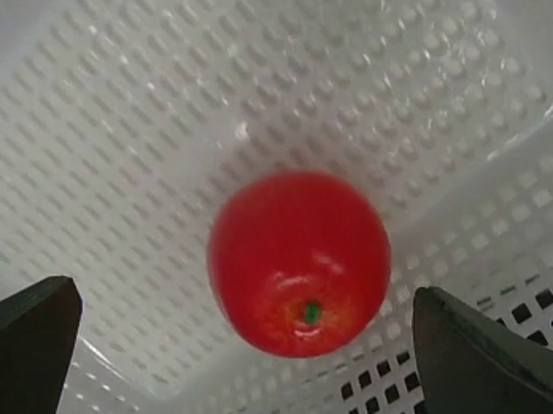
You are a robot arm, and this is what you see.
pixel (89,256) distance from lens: 317 millimeters
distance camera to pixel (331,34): 260 millimeters
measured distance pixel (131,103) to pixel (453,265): 159 millimeters
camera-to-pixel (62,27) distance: 263 millimeters
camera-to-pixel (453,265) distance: 275 millimeters
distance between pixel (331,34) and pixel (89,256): 163 millimeters
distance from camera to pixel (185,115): 279 millimeters
